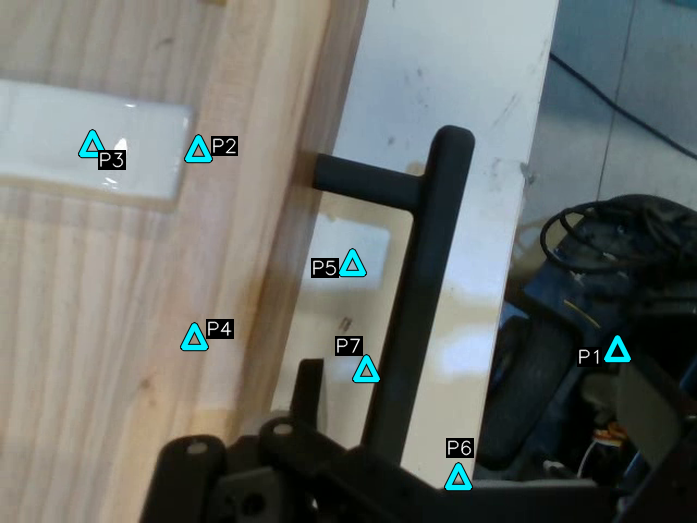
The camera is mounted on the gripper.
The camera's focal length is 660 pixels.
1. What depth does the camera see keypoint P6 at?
around 29.7 cm
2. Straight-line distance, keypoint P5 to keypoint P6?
around 10.7 cm
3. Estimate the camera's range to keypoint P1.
around 70.5 cm
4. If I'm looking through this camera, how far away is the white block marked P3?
around 27.5 cm
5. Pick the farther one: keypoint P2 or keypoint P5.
keypoint P5
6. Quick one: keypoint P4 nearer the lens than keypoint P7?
yes
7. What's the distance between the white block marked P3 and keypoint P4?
around 12.4 cm
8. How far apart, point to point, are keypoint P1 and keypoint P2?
around 61.9 cm
